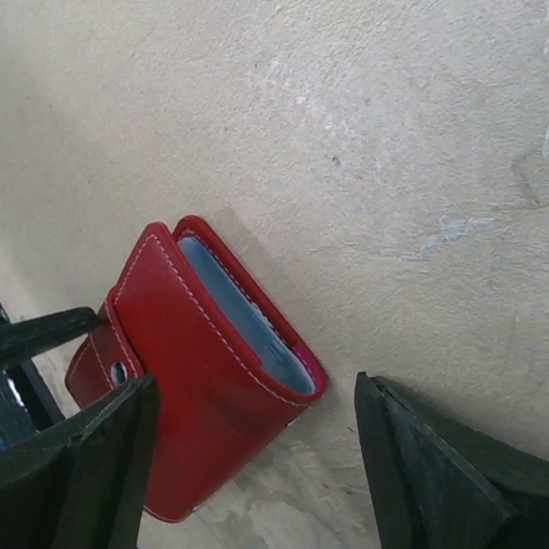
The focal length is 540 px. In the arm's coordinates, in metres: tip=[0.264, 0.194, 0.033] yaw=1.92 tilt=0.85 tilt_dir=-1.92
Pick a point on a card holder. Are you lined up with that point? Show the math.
Card holder: pixel (198, 331)
Going straight down, the gripper lands at: (299, 343)
Error right in the image ≈ -0.025 m
Error up in the image ≈ 0.003 m
Image right, in the arm's axes = (cos(yaw), sin(yaw)) = (cos(1.92), sin(1.92)) = (-0.342, 0.940)
Image up, in the arm's axes = (-sin(yaw), cos(yaw)) = (-0.940, -0.342)
Move = error right · image right + error up · image up = -0.025 · (-0.342, 0.940) + 0.003 · (-0.940, -0.342) = (0.006, -0.025) m
Goal = tip + move = (0.264, 0.194) + (0.006, -0.025) = (0.270, 0.169) m
Length of the move = √(0.006² + (-0.025)²) = 0.026 m
Lined up (within 0.02 m)? 0.026 ≥ 0.02, so no
